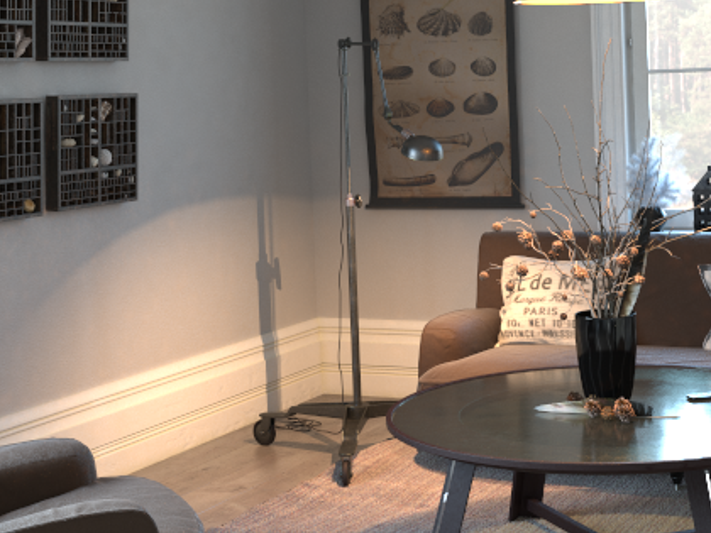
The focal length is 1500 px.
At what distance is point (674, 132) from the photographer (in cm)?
632

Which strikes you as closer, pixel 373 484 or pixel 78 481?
pixel 78 481

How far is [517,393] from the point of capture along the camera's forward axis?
15.1ft

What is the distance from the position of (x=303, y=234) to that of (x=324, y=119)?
21.6 inches

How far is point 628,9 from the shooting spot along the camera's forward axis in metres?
6.36

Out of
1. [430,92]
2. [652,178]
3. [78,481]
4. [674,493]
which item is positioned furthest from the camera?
[430,92]

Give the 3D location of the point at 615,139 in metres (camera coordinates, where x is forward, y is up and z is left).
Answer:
(6.39, 0.54, -1.12)

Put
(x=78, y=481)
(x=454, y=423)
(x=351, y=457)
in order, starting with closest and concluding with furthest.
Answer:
(x=78, y=481)
(x=454, y=423)
(x=351, y=457)

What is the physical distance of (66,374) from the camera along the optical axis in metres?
5.62

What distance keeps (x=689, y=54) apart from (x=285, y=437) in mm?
2337

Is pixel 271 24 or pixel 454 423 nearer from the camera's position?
pixel 454 423

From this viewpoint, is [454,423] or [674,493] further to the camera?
[674,493]

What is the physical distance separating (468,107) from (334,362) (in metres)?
1.39

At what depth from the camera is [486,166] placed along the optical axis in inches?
263

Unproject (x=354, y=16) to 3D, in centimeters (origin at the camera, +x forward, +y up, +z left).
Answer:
(693, 116, 1)

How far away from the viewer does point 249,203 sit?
667 centimetres

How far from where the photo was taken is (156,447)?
605cm

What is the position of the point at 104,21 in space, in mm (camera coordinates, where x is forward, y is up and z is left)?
(5634, 919, 938)

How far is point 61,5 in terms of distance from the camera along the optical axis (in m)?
5.41

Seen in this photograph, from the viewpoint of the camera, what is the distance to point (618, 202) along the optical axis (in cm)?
642

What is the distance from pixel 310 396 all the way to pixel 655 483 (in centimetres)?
220

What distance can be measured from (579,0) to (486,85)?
2.18m

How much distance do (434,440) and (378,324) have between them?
2995 mm
